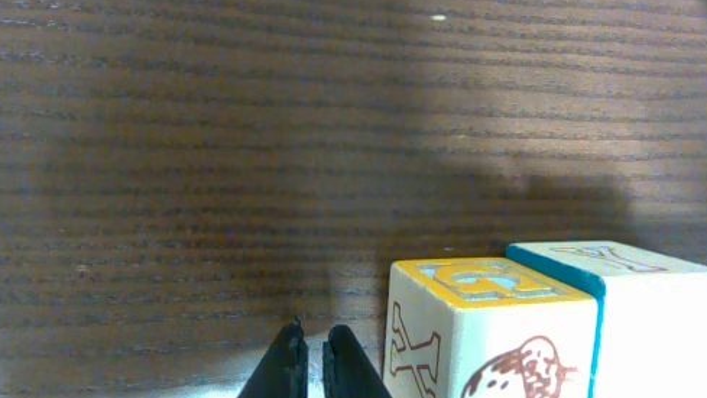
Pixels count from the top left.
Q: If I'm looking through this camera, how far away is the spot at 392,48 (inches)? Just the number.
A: 4.0
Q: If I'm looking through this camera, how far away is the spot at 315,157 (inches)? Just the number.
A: 3.9
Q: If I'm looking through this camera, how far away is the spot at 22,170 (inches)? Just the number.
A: 3.2
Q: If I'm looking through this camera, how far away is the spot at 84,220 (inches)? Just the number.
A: 3.4
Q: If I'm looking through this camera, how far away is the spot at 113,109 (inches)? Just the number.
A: 3.4
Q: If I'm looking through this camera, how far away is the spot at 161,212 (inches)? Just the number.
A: 3.6
